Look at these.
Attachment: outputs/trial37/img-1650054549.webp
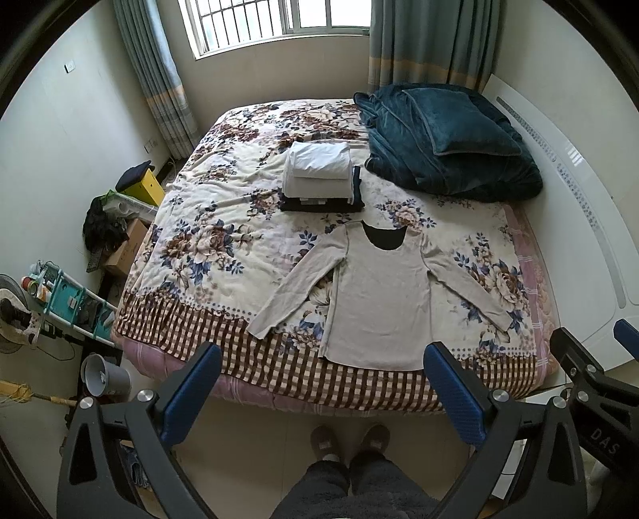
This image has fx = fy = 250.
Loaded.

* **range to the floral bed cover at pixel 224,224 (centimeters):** 85.4
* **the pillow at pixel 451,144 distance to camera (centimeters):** 69.5
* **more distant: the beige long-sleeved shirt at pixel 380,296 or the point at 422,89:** point at 422,89
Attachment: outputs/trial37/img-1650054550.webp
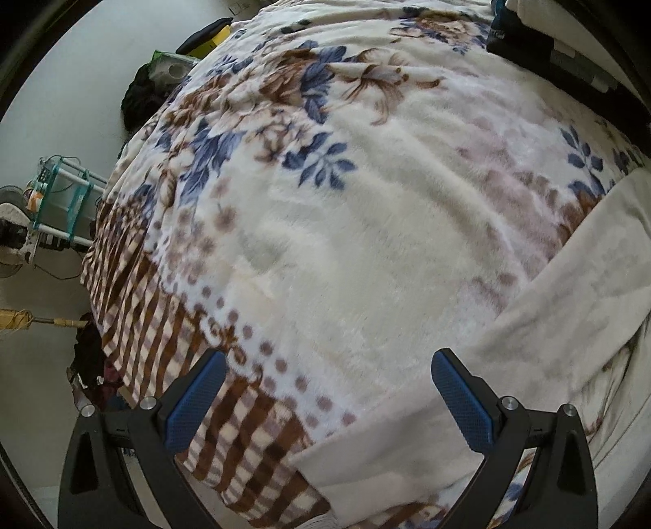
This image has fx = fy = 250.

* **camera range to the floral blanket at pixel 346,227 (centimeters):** 16.1
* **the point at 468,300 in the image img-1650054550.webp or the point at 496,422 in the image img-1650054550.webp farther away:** point at 468,300 in the image img-1650054550.webp
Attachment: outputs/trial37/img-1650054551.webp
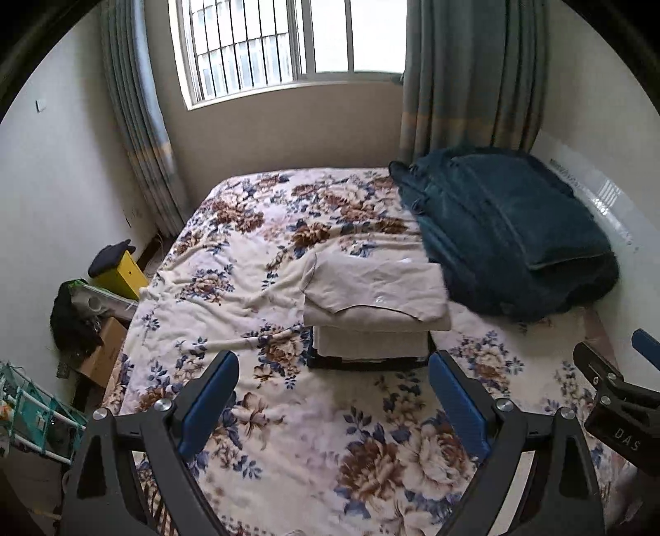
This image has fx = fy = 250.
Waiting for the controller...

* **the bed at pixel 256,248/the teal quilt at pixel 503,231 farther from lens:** bed
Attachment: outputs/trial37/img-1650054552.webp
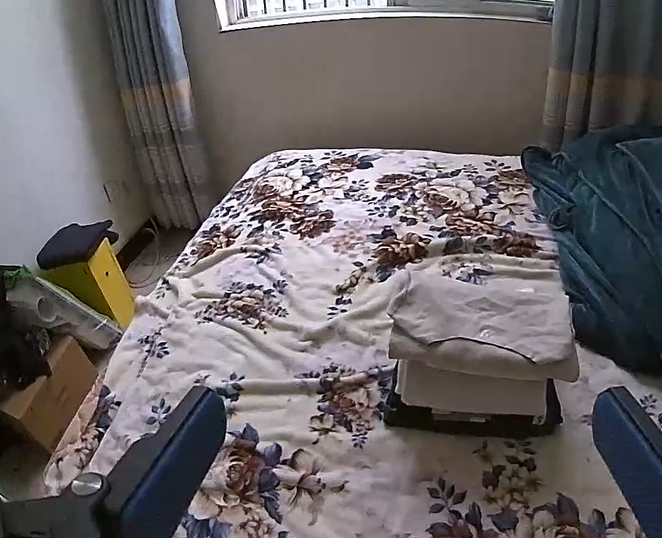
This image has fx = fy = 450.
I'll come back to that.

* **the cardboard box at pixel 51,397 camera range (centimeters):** 108.2
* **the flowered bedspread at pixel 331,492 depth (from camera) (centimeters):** 60.6
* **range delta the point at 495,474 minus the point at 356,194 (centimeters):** -66.5
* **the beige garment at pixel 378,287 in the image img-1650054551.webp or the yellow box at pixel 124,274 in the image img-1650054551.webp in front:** beige garment
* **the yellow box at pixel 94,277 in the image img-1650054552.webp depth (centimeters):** 139.2
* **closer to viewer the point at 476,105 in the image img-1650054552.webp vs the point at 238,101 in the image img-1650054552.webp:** point at 476,105 in the image img-1650054552.webp
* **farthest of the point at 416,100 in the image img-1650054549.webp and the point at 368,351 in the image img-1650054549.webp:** point at 416,100 in the image img-1650054549.webp
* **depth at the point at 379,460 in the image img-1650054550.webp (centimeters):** 11.6
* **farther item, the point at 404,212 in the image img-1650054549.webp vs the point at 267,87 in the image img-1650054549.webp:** point at 267,87 in the image img-1650054549.webp
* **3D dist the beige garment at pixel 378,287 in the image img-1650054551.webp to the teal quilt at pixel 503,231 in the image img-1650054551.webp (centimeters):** 44.5
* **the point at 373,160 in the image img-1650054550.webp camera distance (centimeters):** 16.5
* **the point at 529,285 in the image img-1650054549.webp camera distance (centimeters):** 67.3
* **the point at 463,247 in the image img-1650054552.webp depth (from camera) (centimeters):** 100.6
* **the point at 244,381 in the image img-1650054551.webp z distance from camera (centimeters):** 50.6
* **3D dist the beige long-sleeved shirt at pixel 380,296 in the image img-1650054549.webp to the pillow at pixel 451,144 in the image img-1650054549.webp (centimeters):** 60.0
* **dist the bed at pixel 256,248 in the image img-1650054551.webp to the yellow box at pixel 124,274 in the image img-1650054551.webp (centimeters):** 90.4
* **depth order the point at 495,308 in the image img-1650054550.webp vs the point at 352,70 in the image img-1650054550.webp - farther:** point at 352,70 in the image img-1650054550.webp
